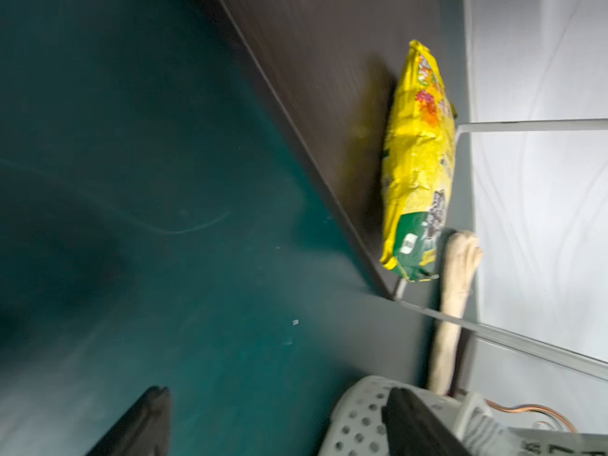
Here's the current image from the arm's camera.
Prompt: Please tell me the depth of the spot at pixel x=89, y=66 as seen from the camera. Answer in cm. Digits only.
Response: 9.0

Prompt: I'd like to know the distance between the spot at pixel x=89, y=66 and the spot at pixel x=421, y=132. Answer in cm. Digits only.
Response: 18.8

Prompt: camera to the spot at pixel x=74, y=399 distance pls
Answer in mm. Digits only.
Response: 100

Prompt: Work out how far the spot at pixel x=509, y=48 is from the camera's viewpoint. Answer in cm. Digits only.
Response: 38.7

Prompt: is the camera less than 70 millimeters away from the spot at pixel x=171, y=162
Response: no

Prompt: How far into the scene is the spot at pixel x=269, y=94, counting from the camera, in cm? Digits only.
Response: 14.2

